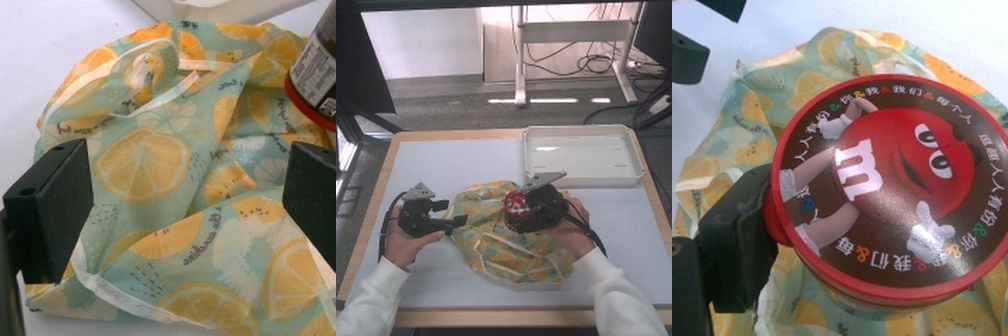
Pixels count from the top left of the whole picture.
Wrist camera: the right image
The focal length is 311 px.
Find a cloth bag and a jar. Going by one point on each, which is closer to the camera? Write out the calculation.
Cloth bag: pixel (795, 86), depth ≈ 23.6 cm
Jar: pixel (894, 187), depth ≈ 7.6 cm
Depths: 7.6 < 23.6
Answer: jar
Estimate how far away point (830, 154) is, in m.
0.08
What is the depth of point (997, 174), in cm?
7.9
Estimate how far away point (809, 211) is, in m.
0.07
